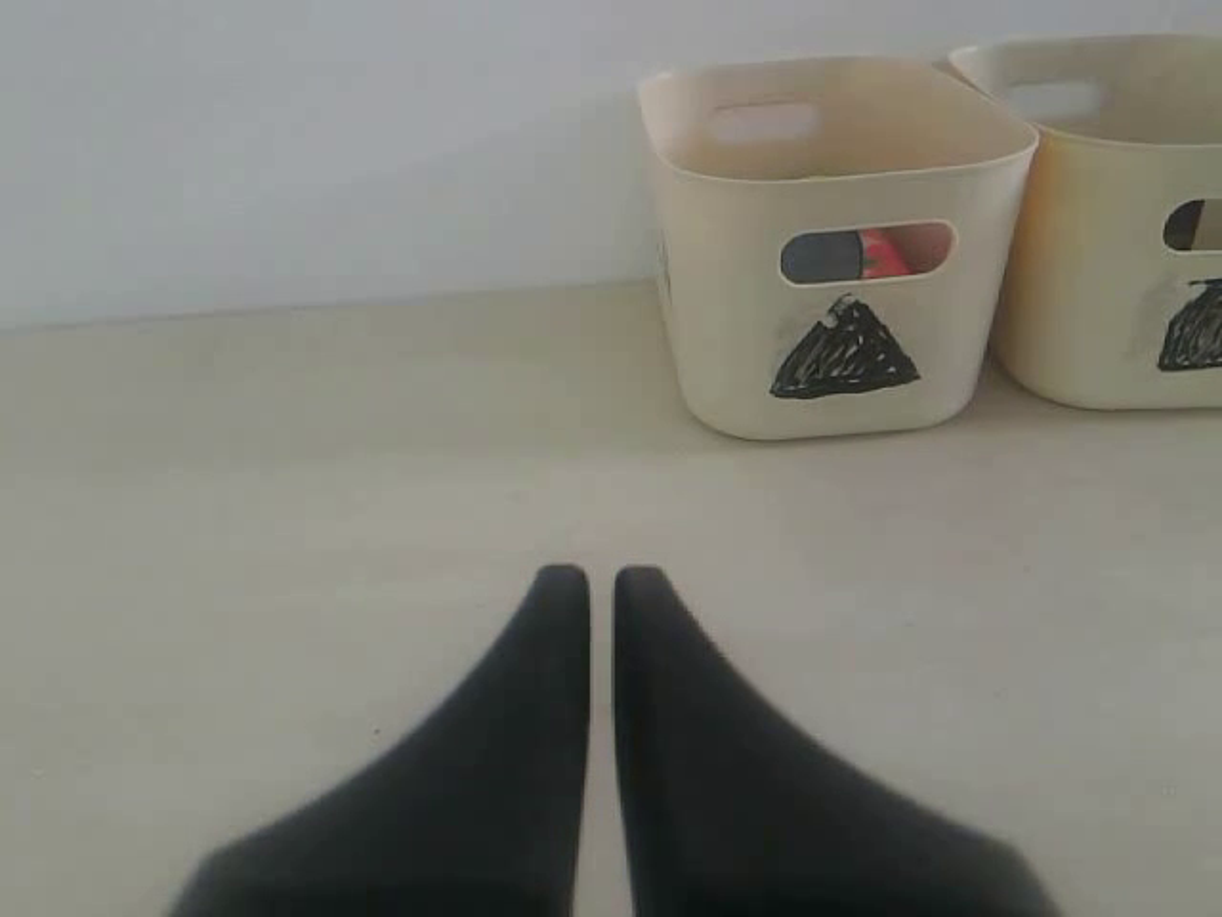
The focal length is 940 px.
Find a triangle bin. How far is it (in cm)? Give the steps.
Location: (842, 289)
Edge pixels: (661, 260), (1011, 231)
Size in pixels = sqrt((1011 - 661)**2 + (260 - 231)**2) = 351 px
True size ~ 15.8 cm
Distance from the camera = focal length * true size / size in pixels = 940 * 15.8 / 351 = 42.3 cm
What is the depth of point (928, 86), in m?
0.537
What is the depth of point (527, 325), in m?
0.610
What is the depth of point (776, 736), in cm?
7.6
